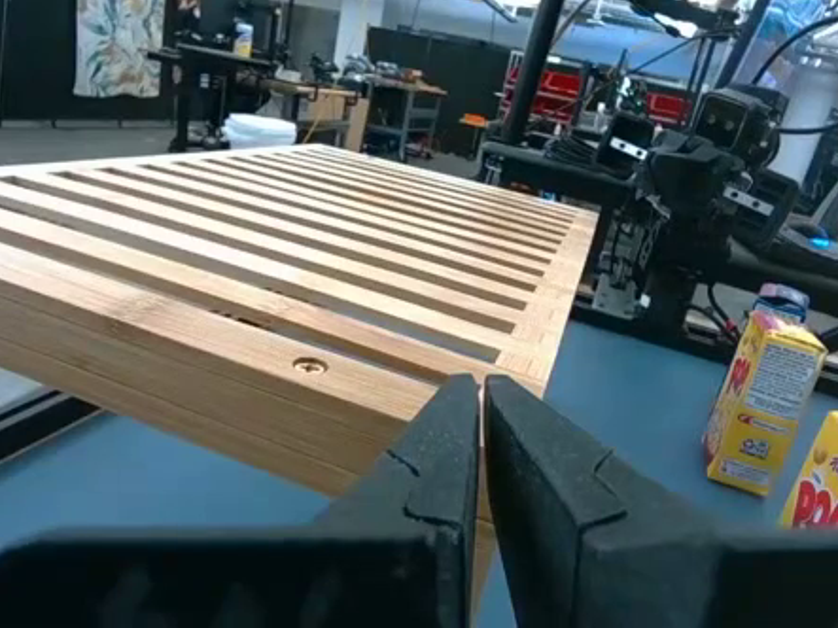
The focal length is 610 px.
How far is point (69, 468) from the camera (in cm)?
34.4
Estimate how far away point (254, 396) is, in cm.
14.7
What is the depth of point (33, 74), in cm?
484.8
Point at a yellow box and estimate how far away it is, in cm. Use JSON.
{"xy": [780, 352], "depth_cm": 42.4}
